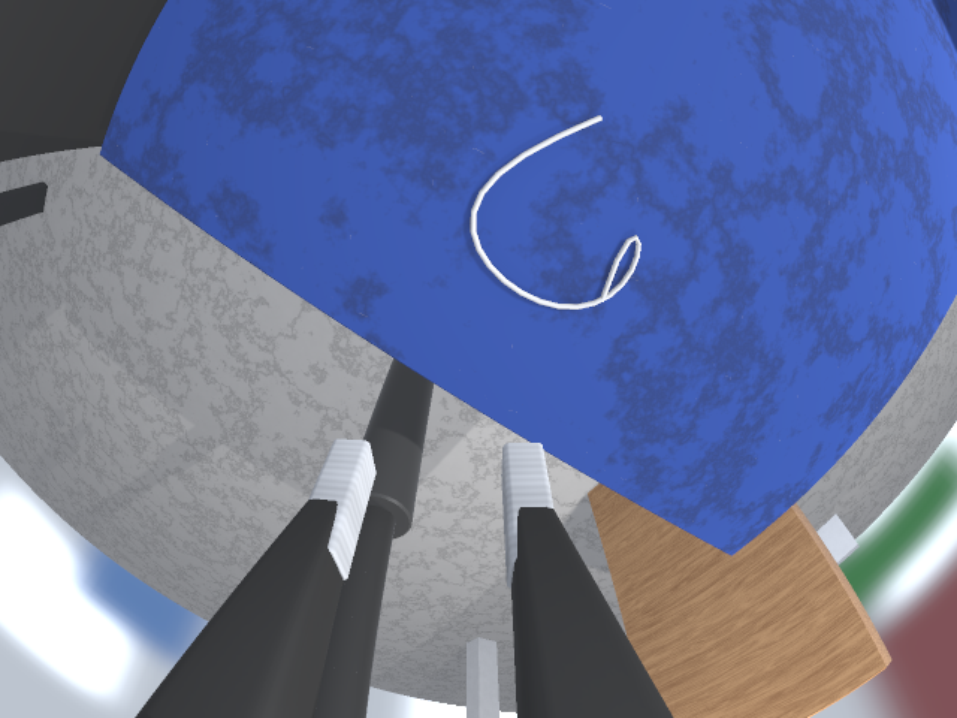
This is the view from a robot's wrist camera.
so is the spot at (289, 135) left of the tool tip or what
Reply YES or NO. YES
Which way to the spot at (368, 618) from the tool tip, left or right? Left
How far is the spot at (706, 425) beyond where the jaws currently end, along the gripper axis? 25.6 centimeters
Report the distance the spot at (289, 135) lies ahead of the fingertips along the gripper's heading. 25.6 centimeters
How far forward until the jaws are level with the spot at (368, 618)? 8.3 centimeters
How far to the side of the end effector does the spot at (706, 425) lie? Right: 27.4 centimeters
